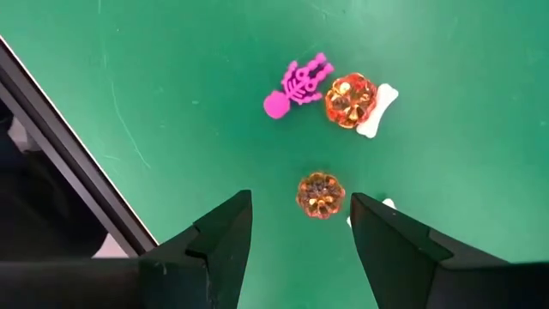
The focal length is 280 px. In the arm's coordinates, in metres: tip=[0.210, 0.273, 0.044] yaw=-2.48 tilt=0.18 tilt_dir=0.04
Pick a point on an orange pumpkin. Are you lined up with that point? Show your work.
Orange pumpkin: at (320, 195)
Spot straight below the gripper: (306, 189)
Error right in the image: about 0.006 m
Error up in the image: about -0.002 m
Image right, in the arm's axes = (cos(yaw), sin(yaw)) = (cos(-2.48), sin(-2.48)) = (-0.789, -0.614)
Image up, in the arm's axes = (-sin(yaw), cos(yaw)) = (0.614, -0.789)
Move = error right * image right + error up * image up = 0.006 * (-0.789, -0.614) + (-0.002) * (0.614, -0.789) = (-0.006, -0.002) m
New position = tip + move = (0.210, 0.273) + (-0.006, -0.002) = (0.204, 0.271) m
Distance to move = sqrt((-0.006)^2 + (-0.002)^2) = 0.006 m
Lined up (within 0.02 m)? 0.006 < 0.02, so yes
